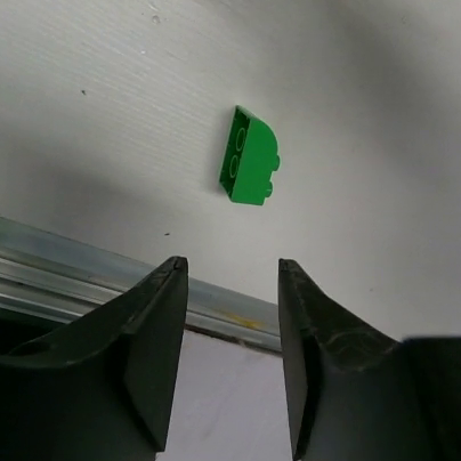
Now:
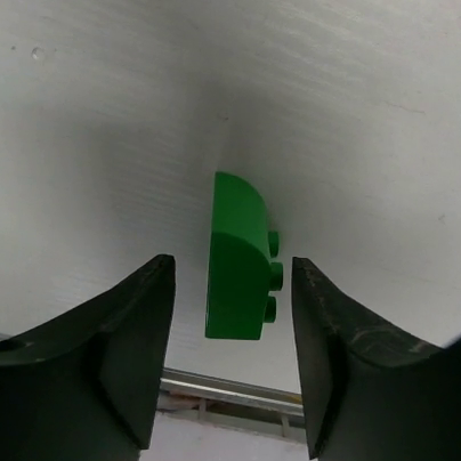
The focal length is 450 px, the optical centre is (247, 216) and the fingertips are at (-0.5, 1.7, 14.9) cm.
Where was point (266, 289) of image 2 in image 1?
[270, 170]
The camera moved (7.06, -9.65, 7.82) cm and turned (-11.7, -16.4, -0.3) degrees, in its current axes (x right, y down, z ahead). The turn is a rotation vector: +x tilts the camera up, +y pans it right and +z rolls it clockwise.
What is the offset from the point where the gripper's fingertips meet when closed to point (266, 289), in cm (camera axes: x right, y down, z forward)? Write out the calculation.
Match in image 1: (270, 170)
Lens distortion: small
With the camera's turn undone = (270, 170) rotated by (11.7, 16.4, 0.3) degrees = (410, 68)
Disparity in y = 68 - 289 = -221 px
Pixels from centre = 68 - 216 = -148 px
Depth = (focal length * move down - pixels from centre * move ahead) / disparity = (450 * (-9.65) - (-148) * 7.82) / (-221) = (-4342.5 - (-1157.36)) / (-221) = -3185.14 / (-221) = 14.4 cm
Right of the camera = (x - centre x) * depth / focal length = (266 - 247) * 14.4 / 450 = 0.6 cm
Down from the camera = (y - centre y) * depth / focal length = (289 - 216) * 14.4 / 450 = 2.3 cm
Offset = (right, down, depth) - fingertips = (0.6, 2.3, 14.4) - (-0.5, 1.7, 14.9) = (1.1, 0.6, -0.5) cm
Between the fingers? yes
